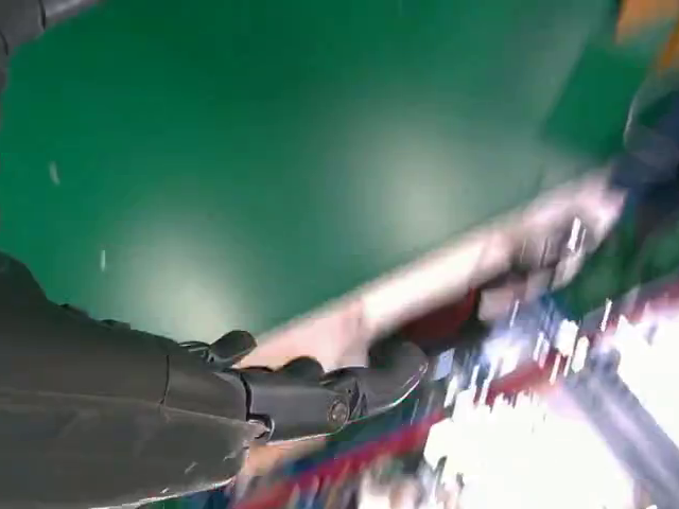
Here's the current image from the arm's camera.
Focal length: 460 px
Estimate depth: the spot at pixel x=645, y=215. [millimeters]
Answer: 831
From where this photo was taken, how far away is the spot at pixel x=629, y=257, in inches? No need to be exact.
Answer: 106
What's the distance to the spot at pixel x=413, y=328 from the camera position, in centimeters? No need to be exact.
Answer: 98
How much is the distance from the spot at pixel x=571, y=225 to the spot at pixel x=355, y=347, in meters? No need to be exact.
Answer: 0.51
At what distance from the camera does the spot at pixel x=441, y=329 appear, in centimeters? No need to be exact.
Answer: 98
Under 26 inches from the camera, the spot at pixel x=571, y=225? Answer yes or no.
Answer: no
